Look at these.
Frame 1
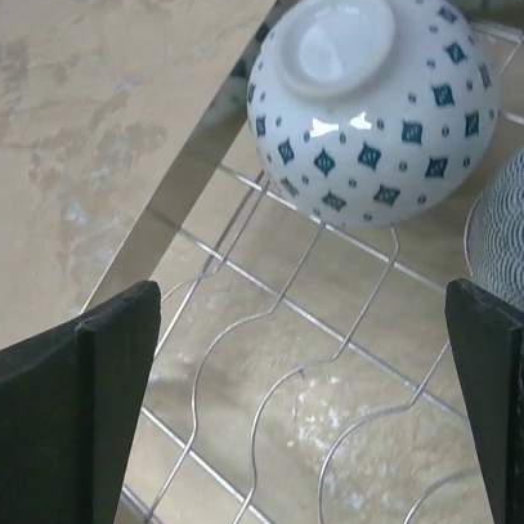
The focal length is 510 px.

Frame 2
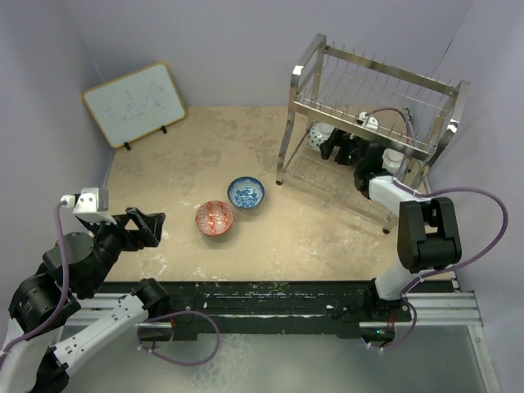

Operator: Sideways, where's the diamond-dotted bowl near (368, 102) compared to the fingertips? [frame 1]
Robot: 2.5cm right.
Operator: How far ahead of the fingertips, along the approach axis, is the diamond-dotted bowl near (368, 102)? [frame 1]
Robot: 7.6cm.
